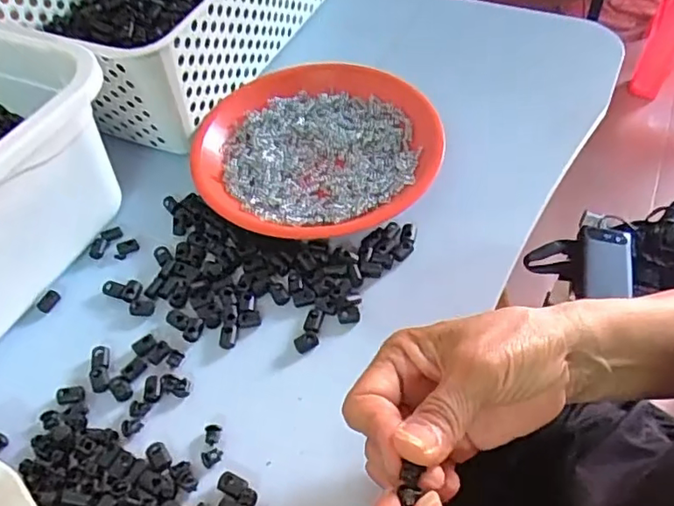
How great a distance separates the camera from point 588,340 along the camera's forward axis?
11.19 inches

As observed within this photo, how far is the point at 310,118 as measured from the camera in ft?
1.608

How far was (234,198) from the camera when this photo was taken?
438 millimetres

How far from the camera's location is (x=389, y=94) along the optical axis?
492 mm

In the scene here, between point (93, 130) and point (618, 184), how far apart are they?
4.134 ft

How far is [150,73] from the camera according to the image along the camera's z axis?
1.348 feet

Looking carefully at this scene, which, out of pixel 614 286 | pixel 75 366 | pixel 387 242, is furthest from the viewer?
pixel 614 286

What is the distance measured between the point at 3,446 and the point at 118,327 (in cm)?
9.4

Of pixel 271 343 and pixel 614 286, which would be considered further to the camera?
pixel 614 286

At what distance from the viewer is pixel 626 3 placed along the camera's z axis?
163.8 cm

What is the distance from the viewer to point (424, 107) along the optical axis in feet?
1.523

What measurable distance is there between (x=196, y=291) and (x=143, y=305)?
0.037 meters

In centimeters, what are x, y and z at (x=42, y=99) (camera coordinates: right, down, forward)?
(-22.5, -11.8, 43.8)

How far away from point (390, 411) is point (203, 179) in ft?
0.829

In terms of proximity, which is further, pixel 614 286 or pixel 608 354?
pixel 614 286

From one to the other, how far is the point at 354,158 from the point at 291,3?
195 mm

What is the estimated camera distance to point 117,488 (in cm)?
31.1

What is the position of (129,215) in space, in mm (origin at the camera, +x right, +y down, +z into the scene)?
(-163, -29, 450)

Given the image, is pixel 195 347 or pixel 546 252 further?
pixel 546 252

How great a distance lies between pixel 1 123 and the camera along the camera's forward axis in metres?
0.450

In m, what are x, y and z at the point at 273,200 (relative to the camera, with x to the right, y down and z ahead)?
(-0.048, -0.040, 0.436)

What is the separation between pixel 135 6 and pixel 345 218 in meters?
0.272

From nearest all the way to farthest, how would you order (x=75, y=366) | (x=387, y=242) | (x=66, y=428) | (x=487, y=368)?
1. (x=487, y=368)
2. (x=66, y=428)
3. (x=75, y=366)
4. (x=387, y=242)
